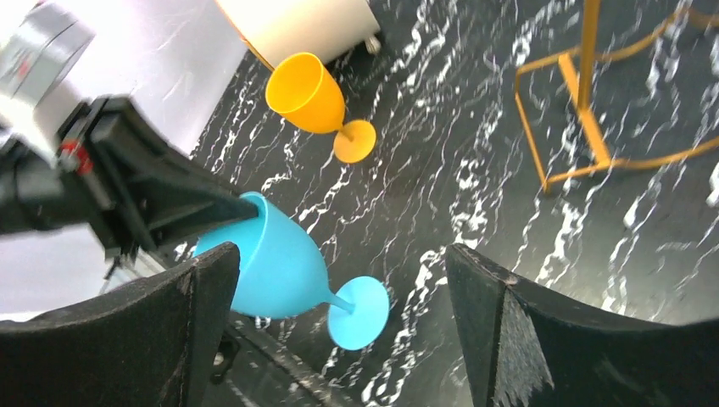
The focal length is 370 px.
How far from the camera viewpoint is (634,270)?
373 mm

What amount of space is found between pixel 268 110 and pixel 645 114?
1.919 feet

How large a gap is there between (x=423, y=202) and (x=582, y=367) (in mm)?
444

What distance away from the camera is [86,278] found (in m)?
0.730

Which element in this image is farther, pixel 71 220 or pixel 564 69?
pixel 564 69

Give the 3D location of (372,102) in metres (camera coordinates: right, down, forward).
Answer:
(0.020, -0.170, 0.596)

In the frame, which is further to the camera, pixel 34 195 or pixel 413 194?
pixel 413 194

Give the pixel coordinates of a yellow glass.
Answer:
[318, 106]

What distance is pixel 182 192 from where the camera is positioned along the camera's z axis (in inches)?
10.22

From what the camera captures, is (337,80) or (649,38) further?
(337,80)

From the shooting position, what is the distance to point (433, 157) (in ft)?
1.693

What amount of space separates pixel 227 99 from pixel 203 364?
754mm

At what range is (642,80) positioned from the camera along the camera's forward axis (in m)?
0.426

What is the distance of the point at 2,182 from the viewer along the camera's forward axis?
21.7cm

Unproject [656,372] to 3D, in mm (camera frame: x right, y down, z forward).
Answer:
(41, 23, 50)

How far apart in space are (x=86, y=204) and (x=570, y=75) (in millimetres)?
475

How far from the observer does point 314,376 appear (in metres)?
0.498

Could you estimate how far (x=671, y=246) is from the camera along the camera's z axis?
0.365 m
